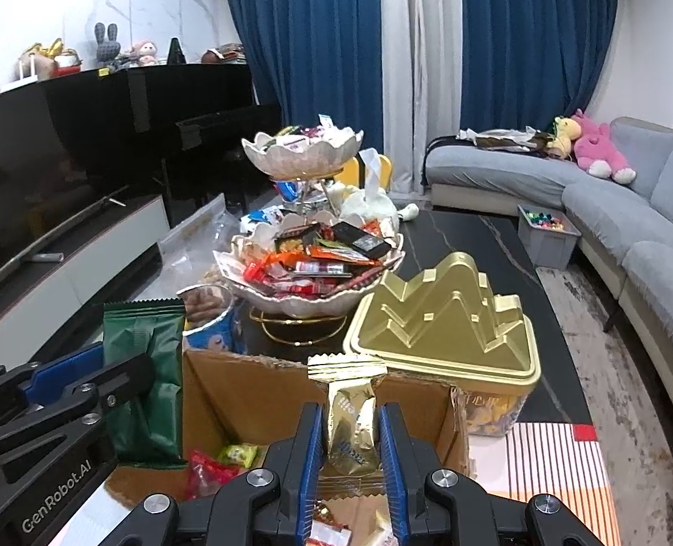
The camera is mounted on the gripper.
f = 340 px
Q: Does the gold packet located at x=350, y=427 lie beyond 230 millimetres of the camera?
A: Nope.
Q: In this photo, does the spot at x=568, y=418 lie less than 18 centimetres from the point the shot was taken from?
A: Nope.
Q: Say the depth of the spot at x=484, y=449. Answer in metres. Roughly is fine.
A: 0.33 metres.
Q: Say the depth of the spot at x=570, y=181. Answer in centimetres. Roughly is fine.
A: 147 centimetres.
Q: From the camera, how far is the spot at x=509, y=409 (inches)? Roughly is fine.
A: 12 inches.
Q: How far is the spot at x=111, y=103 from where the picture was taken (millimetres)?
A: 1366 millimetres.
